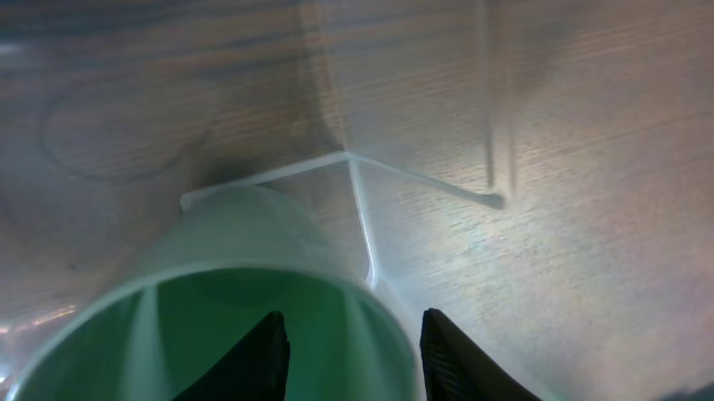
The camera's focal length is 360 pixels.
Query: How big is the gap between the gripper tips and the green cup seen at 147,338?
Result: 8.1 cm
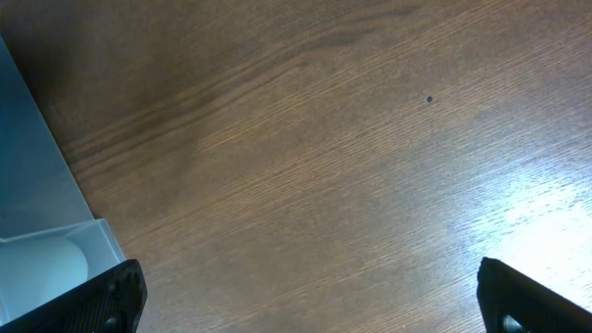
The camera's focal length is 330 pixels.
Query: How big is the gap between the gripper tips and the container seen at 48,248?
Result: 26.3 cm
